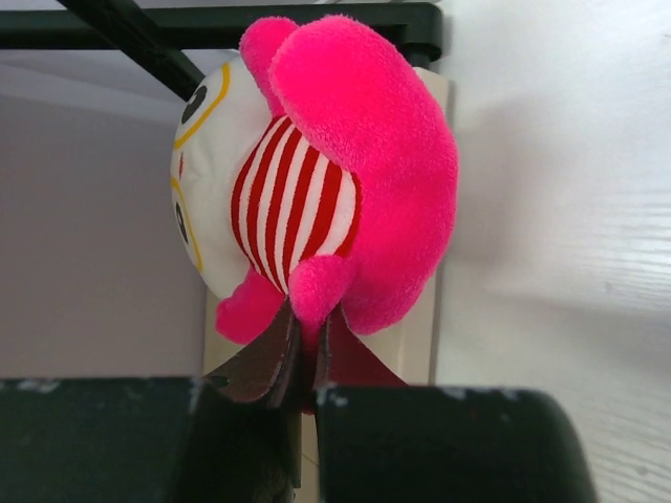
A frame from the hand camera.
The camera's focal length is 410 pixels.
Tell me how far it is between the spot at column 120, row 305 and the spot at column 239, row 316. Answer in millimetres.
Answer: 221 millimetres
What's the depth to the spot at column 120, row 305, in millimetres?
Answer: 346 millimetres
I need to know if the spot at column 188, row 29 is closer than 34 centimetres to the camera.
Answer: Yes
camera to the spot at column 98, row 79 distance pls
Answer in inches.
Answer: 12.8 inches
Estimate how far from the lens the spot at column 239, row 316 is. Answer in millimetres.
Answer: 175 millimetres
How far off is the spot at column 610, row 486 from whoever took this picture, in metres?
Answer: 0.158 metres
